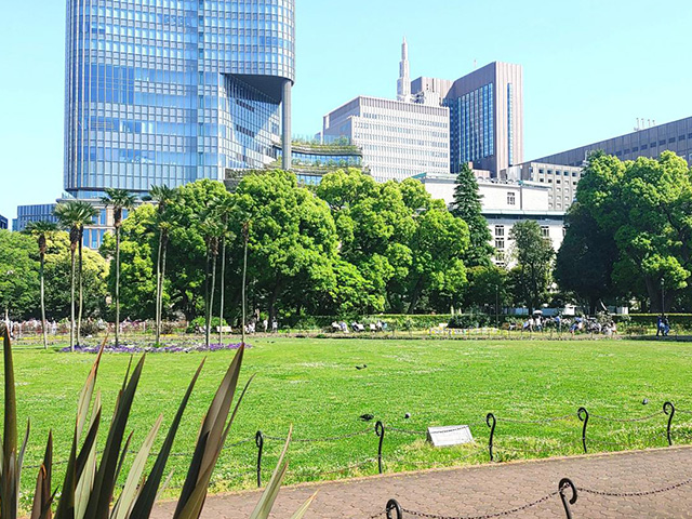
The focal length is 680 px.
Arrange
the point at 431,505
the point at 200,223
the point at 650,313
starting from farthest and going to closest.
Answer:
the point at 650,313, the point at 200,223, the point at 431,505

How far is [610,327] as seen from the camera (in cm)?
4591

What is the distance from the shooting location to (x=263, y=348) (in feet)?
116

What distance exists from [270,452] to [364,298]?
139ft

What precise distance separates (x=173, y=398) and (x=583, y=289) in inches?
1846

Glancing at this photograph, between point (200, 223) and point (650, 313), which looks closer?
point (200, 223)

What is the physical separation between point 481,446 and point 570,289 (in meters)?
49.6

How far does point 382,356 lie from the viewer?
102ft

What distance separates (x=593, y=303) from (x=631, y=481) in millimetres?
52710

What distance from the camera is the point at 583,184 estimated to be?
2281 inches

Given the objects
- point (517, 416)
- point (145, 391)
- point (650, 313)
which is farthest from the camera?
point (650, 313)

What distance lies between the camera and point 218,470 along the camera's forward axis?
1102 cm

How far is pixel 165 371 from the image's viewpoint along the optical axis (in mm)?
24797

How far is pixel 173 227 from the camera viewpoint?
51875 millimetres

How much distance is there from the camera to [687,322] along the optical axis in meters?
47.3

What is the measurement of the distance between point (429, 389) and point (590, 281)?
41.3m

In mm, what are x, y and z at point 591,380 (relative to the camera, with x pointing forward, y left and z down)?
(21594, -7802, 3824)

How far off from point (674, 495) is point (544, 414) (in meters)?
5.97

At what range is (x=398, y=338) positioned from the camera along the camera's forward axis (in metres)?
44.8

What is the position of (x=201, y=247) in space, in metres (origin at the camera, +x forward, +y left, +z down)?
(51.22, 10.86, -0.94)

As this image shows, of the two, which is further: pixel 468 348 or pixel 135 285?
pixel 135 285

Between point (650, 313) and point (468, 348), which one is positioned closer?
point (468, 348)

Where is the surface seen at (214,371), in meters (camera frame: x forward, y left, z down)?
(24.95, 4.82, 4.10)
